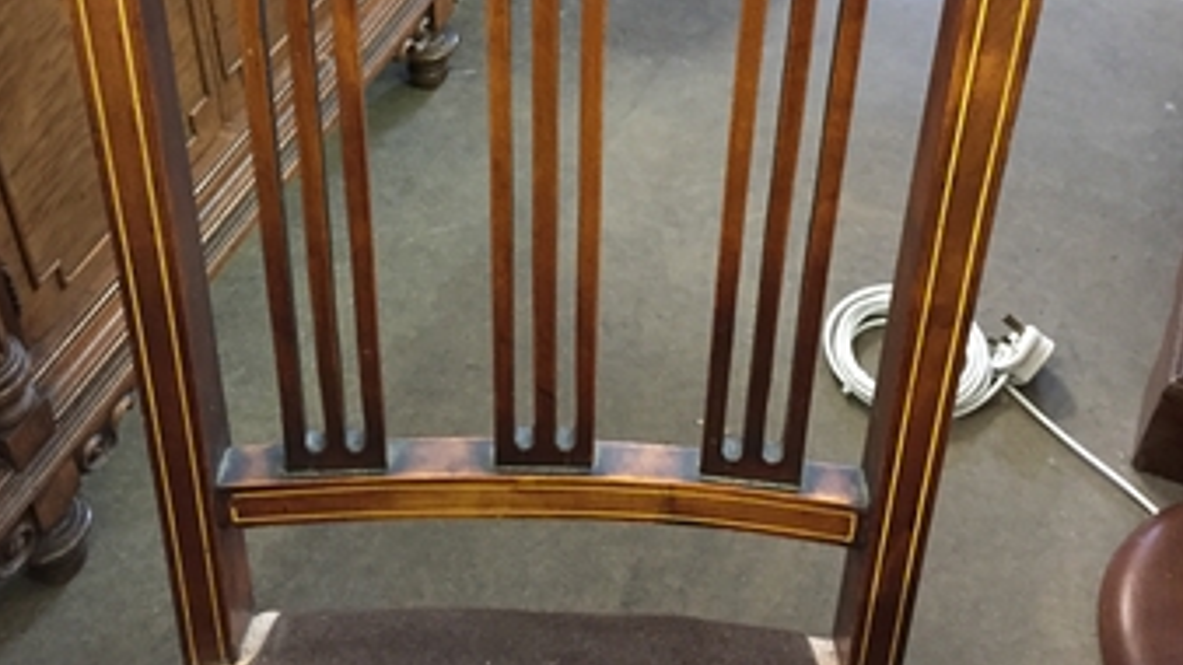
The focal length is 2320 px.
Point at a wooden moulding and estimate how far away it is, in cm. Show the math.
Location: (547, 495)
Edge pixels: (218, 488), (862, 502)
Apparent span = sqrt((862 - 218)**2 + (502 - 488)**2) = 644 px
Real span ~ 31.0 cm
Depth = focal length * real span / apparent span = 2320 * 31.0 / 644 = 111.7 cm
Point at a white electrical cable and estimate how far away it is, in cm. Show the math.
Location: (974, 369)
Edge pixels: (827, 316), (1156, 509)
Apparent span = sqrt((1156 - 827)**2 + (509 - 316)**2) = 381 px
Real span ~ 28.5 cm
Depth = focal length * real span / apparent span = 2320 * 28.5 / 381 = 173.5 cm
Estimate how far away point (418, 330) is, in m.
1.780
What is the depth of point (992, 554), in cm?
162.5
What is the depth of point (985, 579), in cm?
160.8
